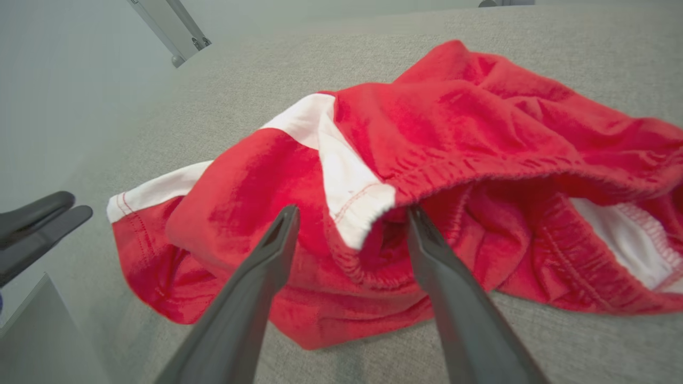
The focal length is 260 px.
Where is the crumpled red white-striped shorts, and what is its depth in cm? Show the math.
Pixel: (256, 192)
Edge pixels: (387, 83), (412, 324)
Apparent size = sqrt((412 - 387)**2 + (324 - 83)**2) = 242 px
Physical size ~ 12.1 cm
Distance from the camera = focal length * physical size / apparent size = 260 * 12.1 / 242 = 13.0 cm
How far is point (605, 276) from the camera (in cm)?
9.3
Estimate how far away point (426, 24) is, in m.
0.283
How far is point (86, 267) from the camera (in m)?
0.247
